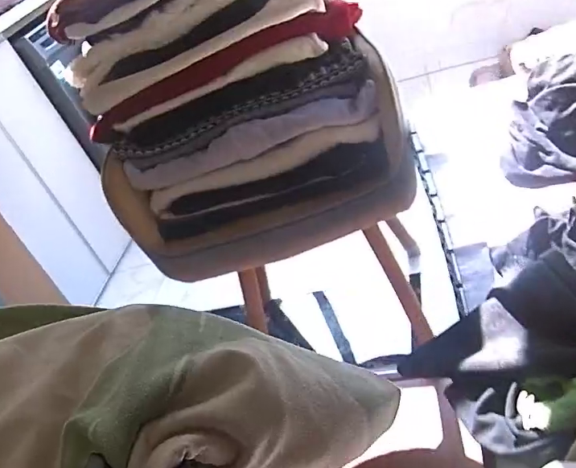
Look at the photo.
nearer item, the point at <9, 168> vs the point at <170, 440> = point at <170, 440>
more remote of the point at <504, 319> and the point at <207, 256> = point at <207, 256>
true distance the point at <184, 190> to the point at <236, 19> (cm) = 29.5
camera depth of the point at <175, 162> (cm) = 97.0
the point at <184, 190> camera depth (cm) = 98.1
